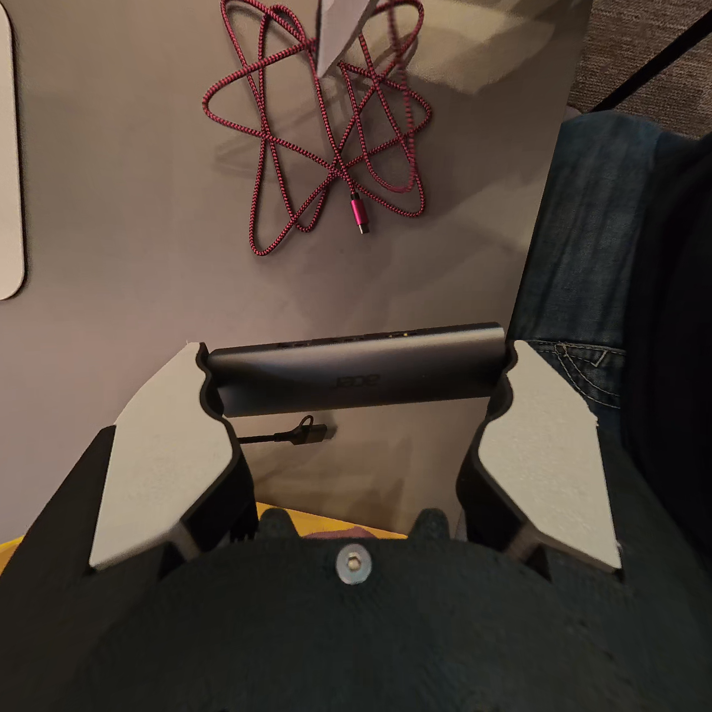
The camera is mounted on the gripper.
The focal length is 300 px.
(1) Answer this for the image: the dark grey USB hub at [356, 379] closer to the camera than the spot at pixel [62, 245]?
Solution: yes
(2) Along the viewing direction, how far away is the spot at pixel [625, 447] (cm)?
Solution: 24.5cm
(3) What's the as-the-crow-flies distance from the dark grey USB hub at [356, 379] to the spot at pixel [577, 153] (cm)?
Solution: 32.3cm
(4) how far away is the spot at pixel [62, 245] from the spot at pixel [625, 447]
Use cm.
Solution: 49.1cm
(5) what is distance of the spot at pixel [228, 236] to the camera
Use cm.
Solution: 24.2cm
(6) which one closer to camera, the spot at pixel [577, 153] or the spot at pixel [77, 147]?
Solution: the spot at pixel [77, 147]
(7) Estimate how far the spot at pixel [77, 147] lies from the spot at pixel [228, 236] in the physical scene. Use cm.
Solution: 13.2cm
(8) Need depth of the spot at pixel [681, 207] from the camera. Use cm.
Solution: 22.0cm
